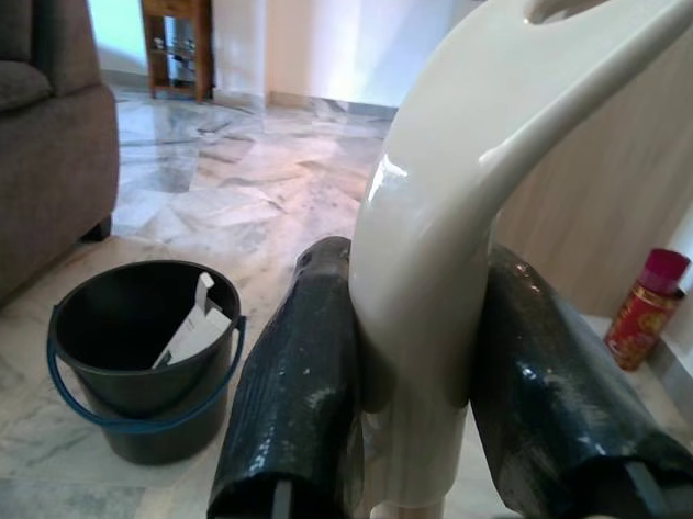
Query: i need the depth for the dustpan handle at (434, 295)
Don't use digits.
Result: Two inches.
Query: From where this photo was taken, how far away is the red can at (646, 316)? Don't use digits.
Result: Forty inches.
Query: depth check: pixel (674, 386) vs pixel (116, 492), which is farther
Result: Pixel (674, 386).
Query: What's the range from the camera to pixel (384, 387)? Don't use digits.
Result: Three inches.
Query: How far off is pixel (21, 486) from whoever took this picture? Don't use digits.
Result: Thirty inches.
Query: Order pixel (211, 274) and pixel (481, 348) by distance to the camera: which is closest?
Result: Pixel (481, 348).
